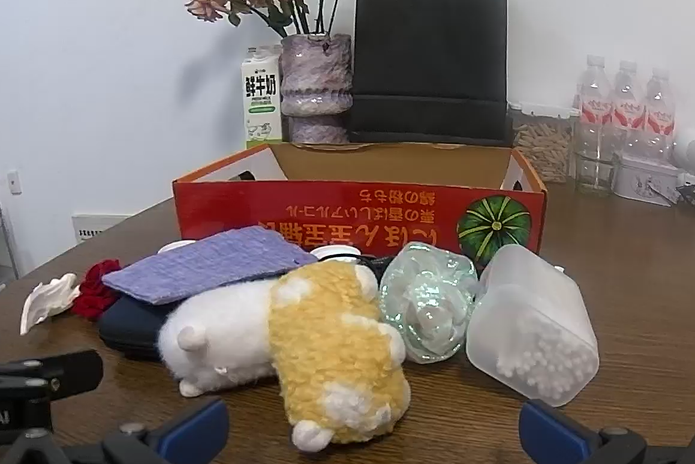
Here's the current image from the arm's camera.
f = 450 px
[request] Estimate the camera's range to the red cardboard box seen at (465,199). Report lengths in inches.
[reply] Close to 13.4 in.
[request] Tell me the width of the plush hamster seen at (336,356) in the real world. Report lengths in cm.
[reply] 6.1 cm
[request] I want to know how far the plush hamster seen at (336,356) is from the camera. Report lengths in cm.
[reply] The plush hamster seen at (336,356) sits about 19.1 cm away.
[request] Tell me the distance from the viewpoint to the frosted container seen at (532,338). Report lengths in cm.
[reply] 20.6 cm.
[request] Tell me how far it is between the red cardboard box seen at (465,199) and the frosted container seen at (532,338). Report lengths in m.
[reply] Looks like 0.165 m.
